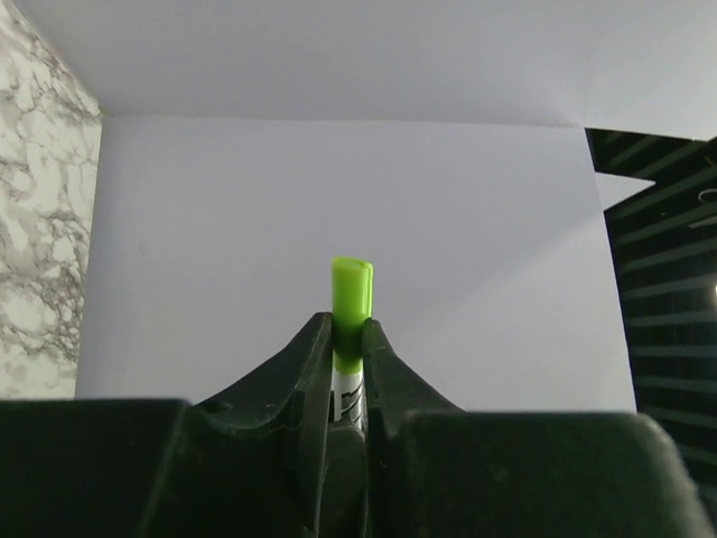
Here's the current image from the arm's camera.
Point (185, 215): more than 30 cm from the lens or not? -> Yes
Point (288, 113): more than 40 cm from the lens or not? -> Yes
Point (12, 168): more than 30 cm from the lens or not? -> Yes
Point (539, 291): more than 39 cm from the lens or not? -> Yes
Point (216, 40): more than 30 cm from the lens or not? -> Yes
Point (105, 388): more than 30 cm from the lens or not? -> Yes
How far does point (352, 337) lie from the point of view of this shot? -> Approximately 14.4 cm
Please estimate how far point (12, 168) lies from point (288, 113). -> Approximately 44.4 cm
